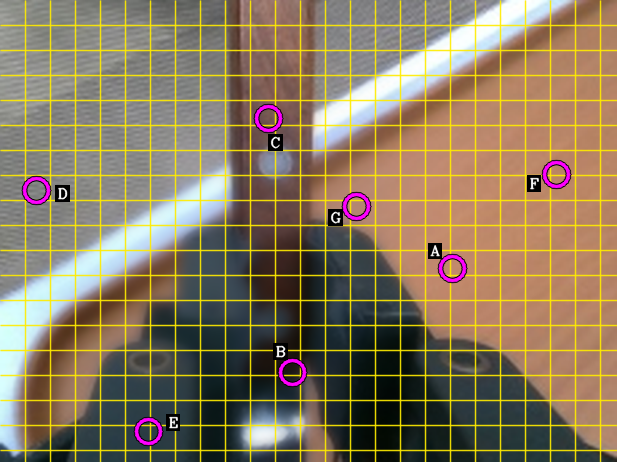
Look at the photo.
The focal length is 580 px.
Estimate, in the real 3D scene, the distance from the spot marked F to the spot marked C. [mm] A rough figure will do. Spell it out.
one hundred fifty millimetres
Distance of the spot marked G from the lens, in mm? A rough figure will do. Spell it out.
one hundred ninety-five millimetres
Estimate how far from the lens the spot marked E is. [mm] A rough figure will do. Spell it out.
fifty-eight millimetres
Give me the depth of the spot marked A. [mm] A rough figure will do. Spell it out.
one hundred ninety-six millimetres
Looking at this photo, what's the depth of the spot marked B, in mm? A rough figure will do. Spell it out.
ninety-eight millimetres
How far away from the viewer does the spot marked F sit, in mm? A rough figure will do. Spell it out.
two hundred sixteen millimetres
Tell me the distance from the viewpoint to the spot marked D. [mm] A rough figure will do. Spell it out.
one hundred seventy-six millimetres
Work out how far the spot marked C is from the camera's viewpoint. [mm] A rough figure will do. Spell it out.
ninety-seven millimetres
